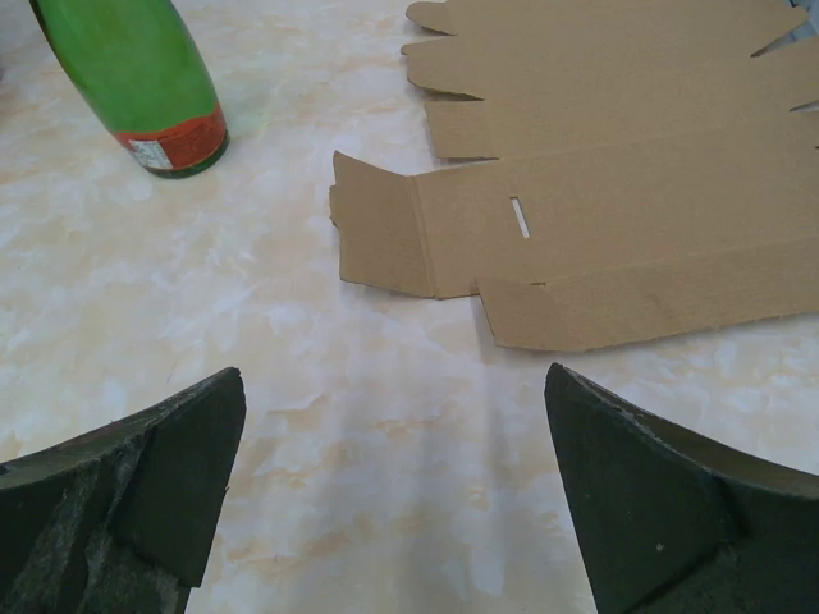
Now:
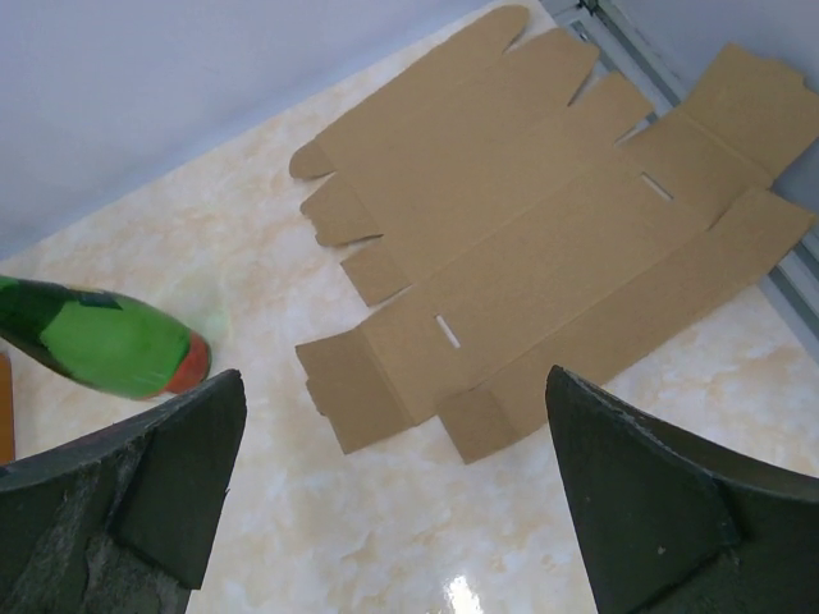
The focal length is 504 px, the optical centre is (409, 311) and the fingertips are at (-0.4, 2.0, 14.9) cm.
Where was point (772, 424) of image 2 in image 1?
out of view
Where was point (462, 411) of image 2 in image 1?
[510, 296]
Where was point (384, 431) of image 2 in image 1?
[399, 283]
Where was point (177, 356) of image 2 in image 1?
[192, 107]
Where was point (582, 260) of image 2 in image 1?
[716, 204]
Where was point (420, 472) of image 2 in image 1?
[419, 352]
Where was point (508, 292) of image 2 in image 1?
[612, 203]
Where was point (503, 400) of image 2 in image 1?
[564, 308]
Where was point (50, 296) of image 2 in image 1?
out of view
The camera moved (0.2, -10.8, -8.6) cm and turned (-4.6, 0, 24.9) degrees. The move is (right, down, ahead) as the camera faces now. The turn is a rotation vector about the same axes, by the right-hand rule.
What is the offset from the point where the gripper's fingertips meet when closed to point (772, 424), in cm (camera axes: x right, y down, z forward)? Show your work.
Same point in image 1: out of view, so can't triangulate
Depth by eye ≈ 27.6 cm
Right of the camera ≈ 20.2 cm
Down from the camera ≈ 6.3 cm
Offset = (right, down, depth) - fingertips = (20.2, 6.3, 27.6) - (-0.4, 2.0, 14.9) = (20.6, 4.3, 12.7) cm
Between the fingers? no
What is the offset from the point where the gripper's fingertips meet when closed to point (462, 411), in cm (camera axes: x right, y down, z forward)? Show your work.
Same point in image 1: (510, 296)
Lens distortion: small
Without the rotation = (510, 296) rotated by (4.6, 0, -24.9) degrees = (486, 215)
Disparity in y = 215 - 411 = -196 px
Pixels from centre = 215 - 311 = -96 px
Depth = (focal length * move down - pixels from centre * move ahead) / disparity = (504 * (-10.8) - (-96) * (-8.6)) / (-196) = (-5443.2 - 825.6) / (-196) = -6268.8 / (-196) = 32.0 cm
Right of the camera = (x - centre x) * depth / focal length = (462 - 409) * 32.0 / 504 = 3.4 cm
Down from the camera = (y - centre y) * depth / focal length = (411 - 311) * 32.0 / 504 = 6.3 cm
Offset = (right, down, depth) - fingertips = (3.4, 6.3, 32.0) - (-0.4, 2.0, 14.9) = (3.8, 4.3, 17.1) cm
Between the fingers? no
